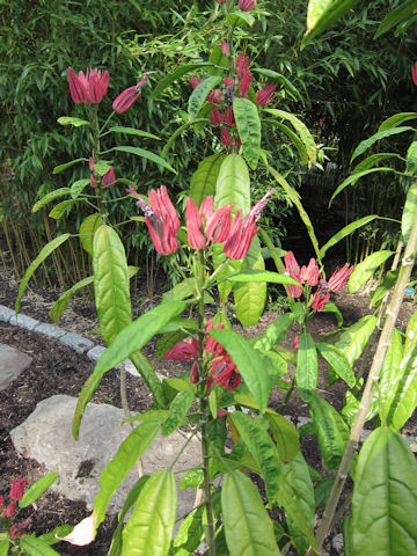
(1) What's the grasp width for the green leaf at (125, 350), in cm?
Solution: 5.1
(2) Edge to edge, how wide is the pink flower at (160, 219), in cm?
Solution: 3.2
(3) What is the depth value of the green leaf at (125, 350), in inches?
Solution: 18.0
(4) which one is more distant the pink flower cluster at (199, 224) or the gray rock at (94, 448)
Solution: gray rock
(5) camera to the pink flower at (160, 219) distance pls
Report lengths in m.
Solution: 0.545
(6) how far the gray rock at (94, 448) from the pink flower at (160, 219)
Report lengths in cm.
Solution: 100.4
